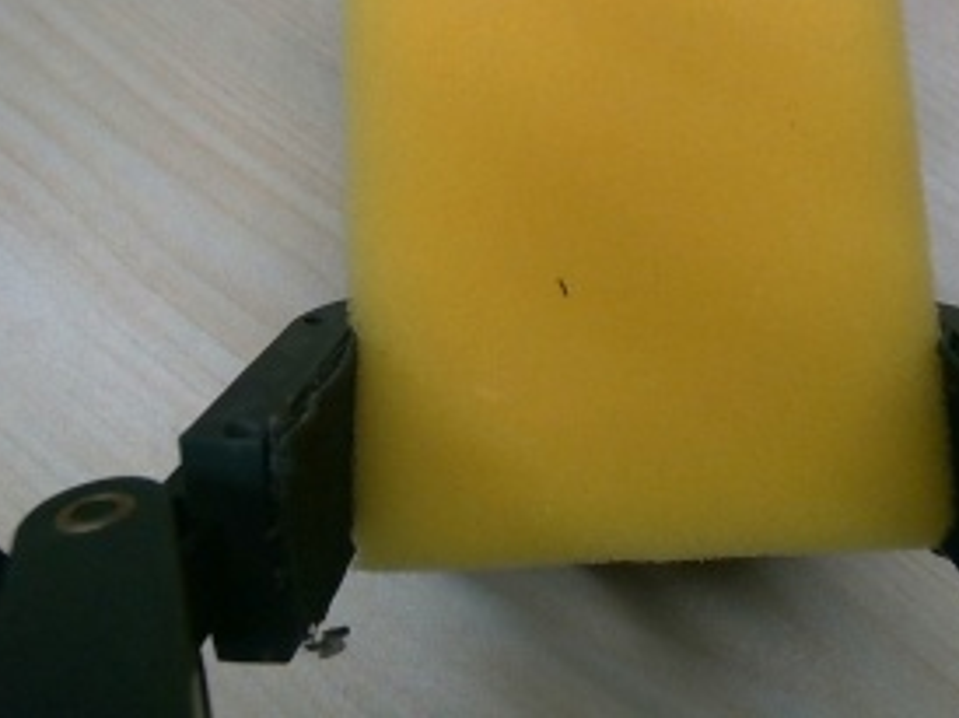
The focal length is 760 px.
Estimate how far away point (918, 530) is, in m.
0.084
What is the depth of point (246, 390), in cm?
7.3
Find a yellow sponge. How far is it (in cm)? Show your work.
Position in the image: (642, 309)
Edges: (350, 224), (920, 209)
Apparent span = √((920 - 350)² + (224 - 209)²) = 570 px
Physical span ≈ 6.6 cm
Distance from the camera = focal length · physical span / apparent span = 760 · 6.6 / 570 = 8.8 cm
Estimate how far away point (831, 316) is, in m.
0.085
